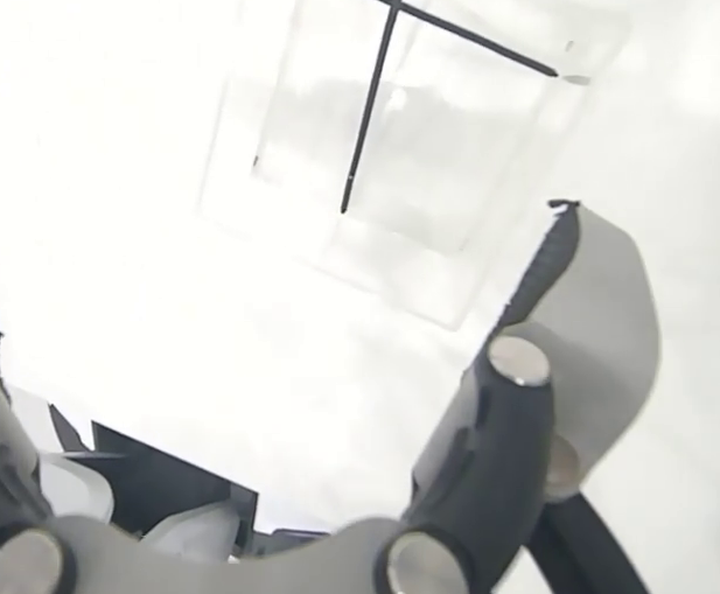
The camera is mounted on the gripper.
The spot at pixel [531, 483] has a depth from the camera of 7.3 cm.
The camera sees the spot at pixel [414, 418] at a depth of 25.0 cm.
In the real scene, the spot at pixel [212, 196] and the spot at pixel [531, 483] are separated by 17.7 cm, point to point.
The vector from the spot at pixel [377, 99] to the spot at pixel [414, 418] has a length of 13.8 cm.
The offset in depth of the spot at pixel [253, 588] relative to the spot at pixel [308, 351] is -17.8 cm.
